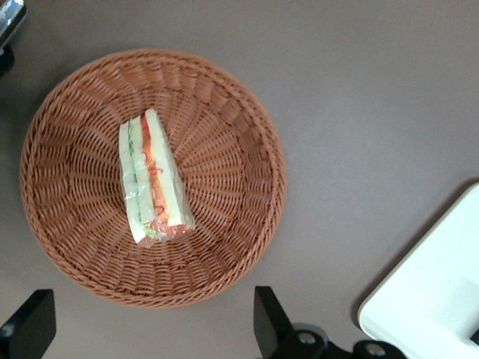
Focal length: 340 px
Question: Tell me how wide the basket seen at (76,105) is.
Answer: Around 0.29 meters.

